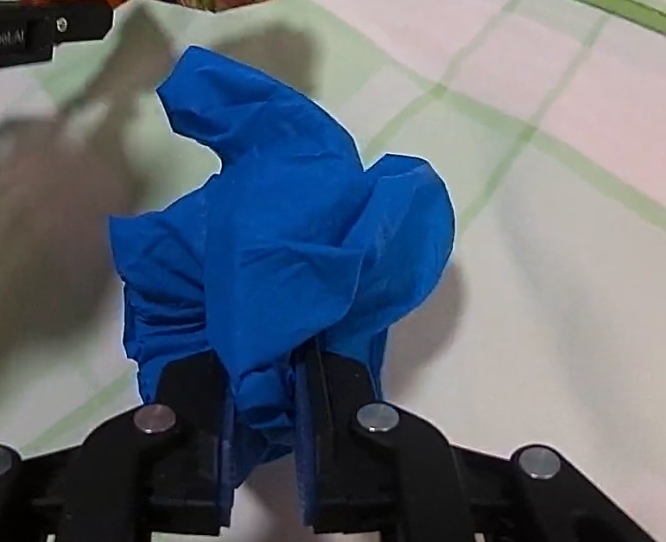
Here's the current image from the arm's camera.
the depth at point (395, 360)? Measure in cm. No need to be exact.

About 16 cm.

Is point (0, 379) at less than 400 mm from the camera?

Yep.

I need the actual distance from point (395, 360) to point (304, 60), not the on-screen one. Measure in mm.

About 134 mm.

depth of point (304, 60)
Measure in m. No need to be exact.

About 0.22 m.

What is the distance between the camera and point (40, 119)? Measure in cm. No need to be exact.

About 22 cm.

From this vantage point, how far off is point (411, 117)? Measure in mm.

About 197 mm.

